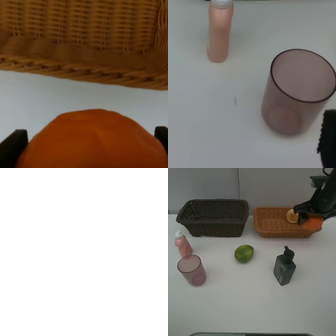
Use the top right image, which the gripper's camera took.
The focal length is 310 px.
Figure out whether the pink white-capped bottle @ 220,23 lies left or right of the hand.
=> right
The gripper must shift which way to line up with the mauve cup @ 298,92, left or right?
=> right
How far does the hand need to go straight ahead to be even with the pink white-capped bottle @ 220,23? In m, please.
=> approximately 0.286 m
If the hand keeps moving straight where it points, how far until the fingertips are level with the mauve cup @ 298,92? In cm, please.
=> approximately 24.3 cm
